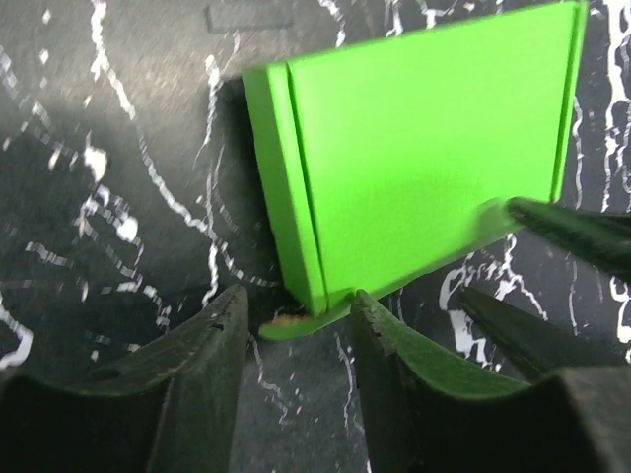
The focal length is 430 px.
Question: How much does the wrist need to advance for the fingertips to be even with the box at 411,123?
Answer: Approximately 36 mm

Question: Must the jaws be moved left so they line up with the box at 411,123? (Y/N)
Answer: N

